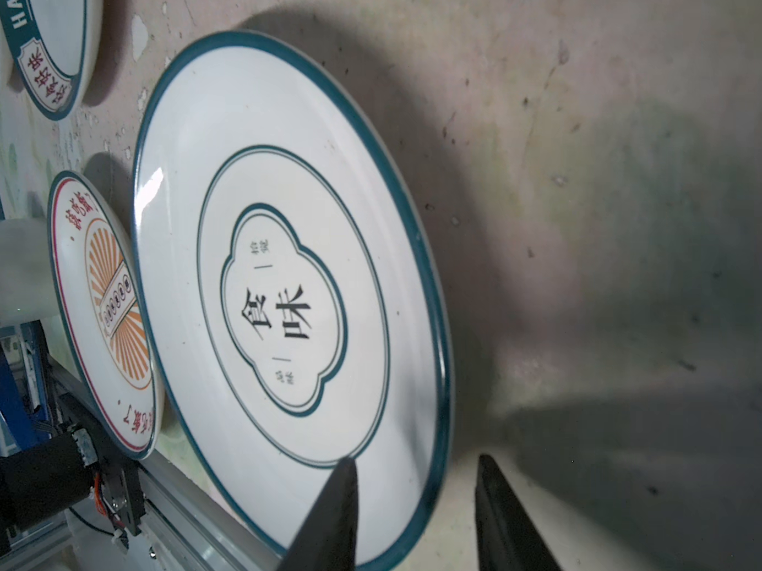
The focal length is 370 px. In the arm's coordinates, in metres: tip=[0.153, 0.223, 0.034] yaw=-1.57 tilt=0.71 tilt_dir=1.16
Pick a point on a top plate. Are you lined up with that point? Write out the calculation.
Top plate: pixel (289, 292)
Where the gripper would land, going straight down: (422, 459)
Offset right in the image: about -0.065 m
Offset up in the image: about 0.030 m
Image right, in the arm's axes = (cos(yaw), sin(yaw)) = (cos(-1.57), sin(-1.57)) = (0.001, -1.000)
Image up, in the arm's axes = (-sin(yaw), cos(yaw)) = (1.000, 0.001)
Move = offset right * image right + offset up * image up = -0.065 * (0.001, -1.000) + 0.030 * (1.000, 0.001) = (0.030, 0.065) m
Goal = tip + move = (0.153, 0.223) + (0.030, 0.065) = (0.183, 0.288) m
Length of the move = sqrt(0.030^2 + 0.065^2) = 0.072 m
Lined up (within 0.02 m)? 0.072 >= 0.02, so no
